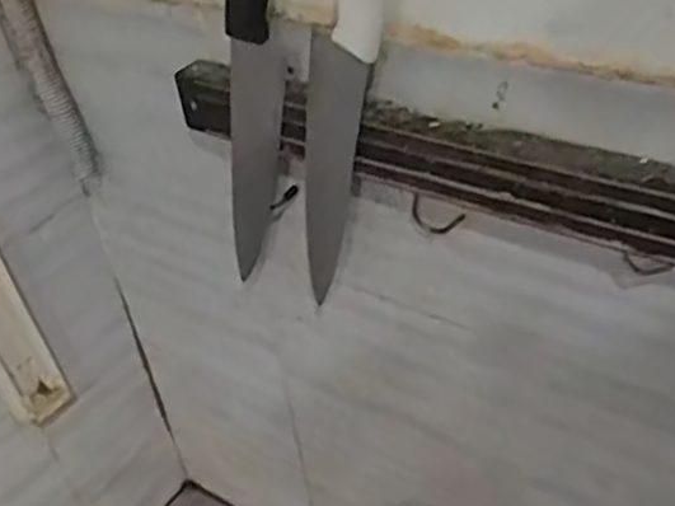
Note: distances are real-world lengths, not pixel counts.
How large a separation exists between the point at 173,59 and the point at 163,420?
0.451 meters

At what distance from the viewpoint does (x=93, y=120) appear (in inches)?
25.40

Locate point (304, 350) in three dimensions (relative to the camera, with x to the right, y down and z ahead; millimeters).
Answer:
(-26, 76, 651)

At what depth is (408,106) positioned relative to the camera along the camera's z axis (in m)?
0.453

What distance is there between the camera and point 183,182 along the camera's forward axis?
0.619 meters

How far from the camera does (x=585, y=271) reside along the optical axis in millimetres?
445

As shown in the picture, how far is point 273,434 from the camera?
75.8cm

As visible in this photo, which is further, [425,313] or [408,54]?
[425,313]

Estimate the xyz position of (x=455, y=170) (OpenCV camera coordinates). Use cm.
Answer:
(6.1, -4.2, 43.1)

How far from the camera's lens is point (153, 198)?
25.91 inches

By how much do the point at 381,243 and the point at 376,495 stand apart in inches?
11.26

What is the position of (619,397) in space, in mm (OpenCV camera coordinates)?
(164, 84, 485)

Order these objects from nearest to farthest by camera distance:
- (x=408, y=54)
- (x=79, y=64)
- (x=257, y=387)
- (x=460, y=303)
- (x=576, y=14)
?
1. (x=576, y=14)
2. (x=408, y=54)
3. (x=460, y=303)
4. (x=79, y=64)
5. (x=257, y=387)

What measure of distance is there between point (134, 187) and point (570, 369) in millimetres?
365

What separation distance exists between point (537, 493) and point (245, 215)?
277 millimetres

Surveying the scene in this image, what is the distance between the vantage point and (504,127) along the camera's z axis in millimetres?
423

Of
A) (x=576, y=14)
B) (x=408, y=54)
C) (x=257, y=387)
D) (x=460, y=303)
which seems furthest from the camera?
(x=257, y=387)

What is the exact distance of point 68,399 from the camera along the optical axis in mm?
736

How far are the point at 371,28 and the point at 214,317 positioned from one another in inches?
13.95

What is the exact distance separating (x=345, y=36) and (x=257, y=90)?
0.087 meters

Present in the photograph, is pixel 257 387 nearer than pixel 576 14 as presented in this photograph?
No

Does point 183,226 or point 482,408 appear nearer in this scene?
point 482,408

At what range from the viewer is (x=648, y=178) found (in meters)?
0.369
